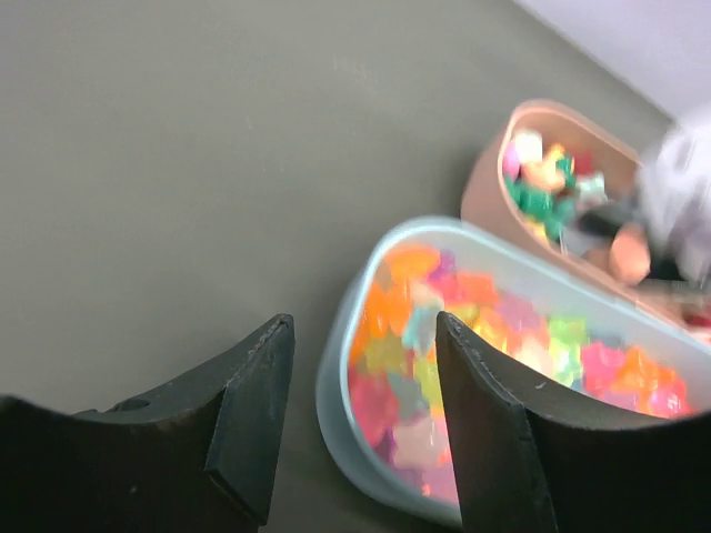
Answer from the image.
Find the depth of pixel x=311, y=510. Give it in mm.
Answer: It's 148 millimetres away.
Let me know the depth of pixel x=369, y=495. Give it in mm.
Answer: Looks like 154 millimetres.
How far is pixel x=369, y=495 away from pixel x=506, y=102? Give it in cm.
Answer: Close to 25.9 centimetres.
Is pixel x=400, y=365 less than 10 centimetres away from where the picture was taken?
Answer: no
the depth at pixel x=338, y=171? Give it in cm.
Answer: 21.8 centimetres or so.
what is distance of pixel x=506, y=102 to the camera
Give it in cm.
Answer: That's 29.5 centimetres.
